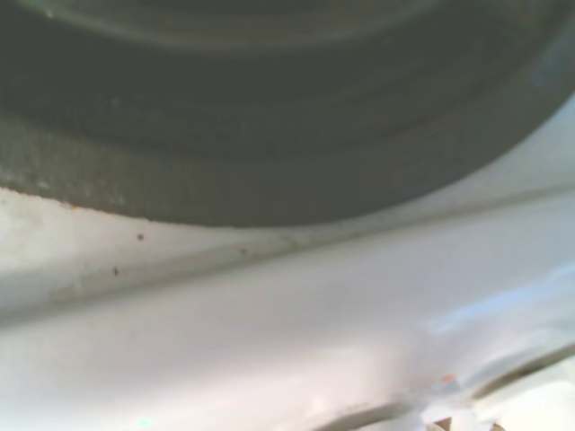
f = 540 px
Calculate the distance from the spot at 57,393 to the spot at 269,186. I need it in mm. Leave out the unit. 55
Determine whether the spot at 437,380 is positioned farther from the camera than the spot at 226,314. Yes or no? yes
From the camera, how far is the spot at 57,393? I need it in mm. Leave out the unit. 95
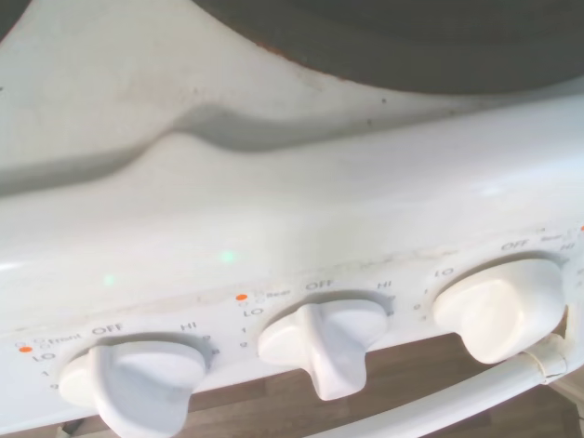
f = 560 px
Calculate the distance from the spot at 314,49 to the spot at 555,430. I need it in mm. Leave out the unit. 1117
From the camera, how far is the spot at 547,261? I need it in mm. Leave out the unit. 201
